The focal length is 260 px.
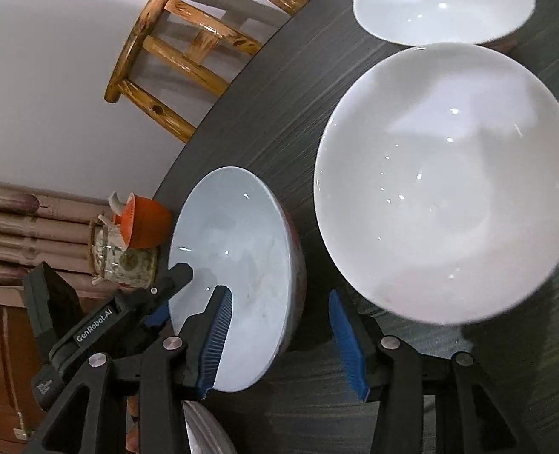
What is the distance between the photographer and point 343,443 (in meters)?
0.133

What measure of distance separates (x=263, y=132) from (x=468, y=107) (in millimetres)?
190

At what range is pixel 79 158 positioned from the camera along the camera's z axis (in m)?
0.572

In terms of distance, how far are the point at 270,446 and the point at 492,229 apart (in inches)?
9.58

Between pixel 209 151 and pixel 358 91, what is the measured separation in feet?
0.828

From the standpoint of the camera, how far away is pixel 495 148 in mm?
88

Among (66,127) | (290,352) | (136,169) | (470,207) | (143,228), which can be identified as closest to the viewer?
(470,207)

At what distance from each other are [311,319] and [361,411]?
7.5cm

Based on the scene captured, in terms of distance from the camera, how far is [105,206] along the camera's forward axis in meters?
0.791

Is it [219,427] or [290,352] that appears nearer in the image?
[290,352]

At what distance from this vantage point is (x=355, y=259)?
10.4 cm

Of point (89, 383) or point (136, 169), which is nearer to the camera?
point (89, 383)

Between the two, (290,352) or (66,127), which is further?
(66,127)

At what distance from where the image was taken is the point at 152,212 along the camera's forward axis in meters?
0.350

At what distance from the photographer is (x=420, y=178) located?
0.397 feet

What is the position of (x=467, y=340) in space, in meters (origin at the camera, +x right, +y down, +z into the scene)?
(0.096, 0.058, 0.099)

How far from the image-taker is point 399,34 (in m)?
0.096

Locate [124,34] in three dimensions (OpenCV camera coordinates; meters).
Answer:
(-0.290, -0.361, 0.329)

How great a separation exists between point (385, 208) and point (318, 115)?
111 mm

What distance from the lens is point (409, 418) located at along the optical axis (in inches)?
1.76

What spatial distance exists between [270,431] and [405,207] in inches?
8.35

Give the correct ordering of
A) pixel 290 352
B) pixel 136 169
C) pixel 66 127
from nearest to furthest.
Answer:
pixel 290 352 → pixel 66 127 → pixel 136 169

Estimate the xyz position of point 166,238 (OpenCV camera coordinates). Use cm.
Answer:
(-17.3, 1.7, 37.8)
